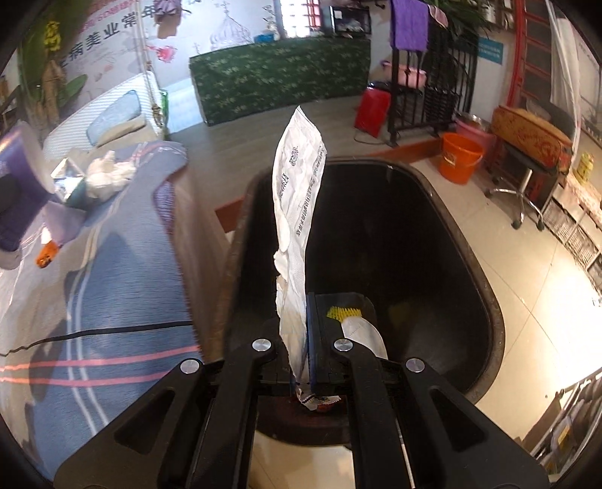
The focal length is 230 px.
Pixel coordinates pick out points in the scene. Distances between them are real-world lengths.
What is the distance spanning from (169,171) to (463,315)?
0.321 meters

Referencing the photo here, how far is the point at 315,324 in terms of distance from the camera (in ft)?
0.302

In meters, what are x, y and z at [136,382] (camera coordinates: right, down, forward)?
(-0.102, 0.085, 0.095)

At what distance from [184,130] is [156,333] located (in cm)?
242.0

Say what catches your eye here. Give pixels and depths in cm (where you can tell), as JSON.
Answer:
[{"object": "black cable", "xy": [119, 330]}, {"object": "orange bucket", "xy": [461, 158], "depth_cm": 103.6}, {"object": "white printed plastic wrapper", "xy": [297, 211], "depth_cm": 10.7}, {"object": "black trash bin", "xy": [485, 293], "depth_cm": 12.7}]

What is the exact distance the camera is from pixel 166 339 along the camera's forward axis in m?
0.126

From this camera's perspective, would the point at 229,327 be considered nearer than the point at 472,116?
Yes

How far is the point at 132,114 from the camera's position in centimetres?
113.6

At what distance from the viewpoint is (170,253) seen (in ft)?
0.488

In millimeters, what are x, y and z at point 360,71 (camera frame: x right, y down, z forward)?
(624, -1868, 1944)

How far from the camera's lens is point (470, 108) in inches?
50.65

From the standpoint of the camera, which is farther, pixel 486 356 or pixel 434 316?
pixel 434 316

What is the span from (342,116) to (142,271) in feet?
6.088

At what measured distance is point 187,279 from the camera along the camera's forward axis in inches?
6.31

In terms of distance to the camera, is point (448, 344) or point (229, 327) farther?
point (448, 344)

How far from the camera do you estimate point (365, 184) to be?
0.941ft

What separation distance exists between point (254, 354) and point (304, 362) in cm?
2.3

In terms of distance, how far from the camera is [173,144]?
1.053 feet
